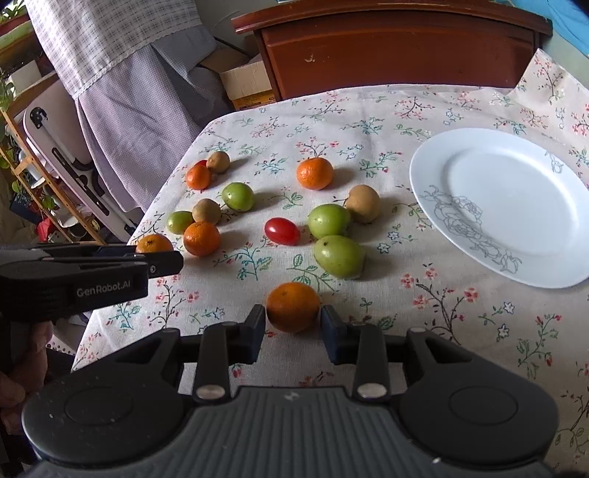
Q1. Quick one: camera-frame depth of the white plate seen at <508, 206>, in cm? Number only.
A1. 17.7

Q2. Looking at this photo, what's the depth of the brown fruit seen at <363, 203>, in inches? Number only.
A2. 7.9

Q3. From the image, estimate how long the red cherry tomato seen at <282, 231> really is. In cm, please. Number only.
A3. 3.1

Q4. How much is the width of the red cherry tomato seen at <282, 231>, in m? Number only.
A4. 0.021

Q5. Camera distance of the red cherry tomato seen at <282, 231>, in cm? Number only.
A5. 21.0

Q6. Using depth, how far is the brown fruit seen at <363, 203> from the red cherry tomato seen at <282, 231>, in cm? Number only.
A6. 6.5

